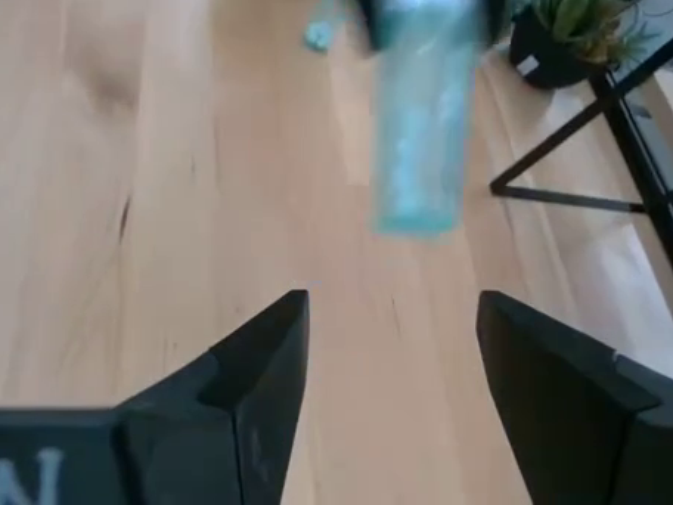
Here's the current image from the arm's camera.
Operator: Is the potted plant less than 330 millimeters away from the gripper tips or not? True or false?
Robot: False
